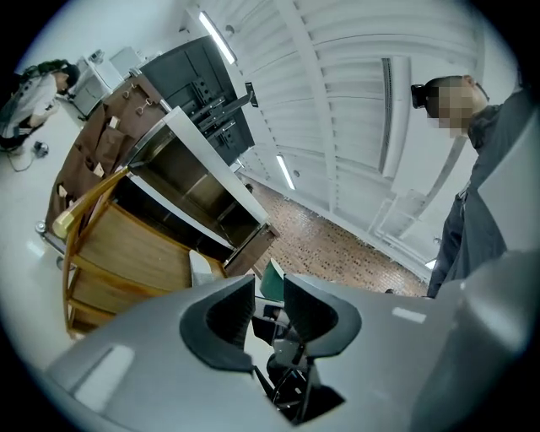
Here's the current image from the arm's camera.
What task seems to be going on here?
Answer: Possibly operating a robot with a headset
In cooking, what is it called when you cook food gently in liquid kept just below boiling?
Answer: Simmering
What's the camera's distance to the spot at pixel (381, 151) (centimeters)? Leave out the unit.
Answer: 121
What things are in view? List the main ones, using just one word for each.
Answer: gripper, person, headset, lights, ceiling, bricks, cabinet, clothes, floor
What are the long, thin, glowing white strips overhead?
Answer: They are ceiling lights.
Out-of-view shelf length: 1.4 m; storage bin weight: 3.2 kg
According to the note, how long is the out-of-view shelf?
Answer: 1.4 m
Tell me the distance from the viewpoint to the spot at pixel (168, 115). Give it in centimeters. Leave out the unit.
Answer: 32
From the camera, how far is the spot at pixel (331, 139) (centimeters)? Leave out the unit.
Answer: 192
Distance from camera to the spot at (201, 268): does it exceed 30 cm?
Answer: yes
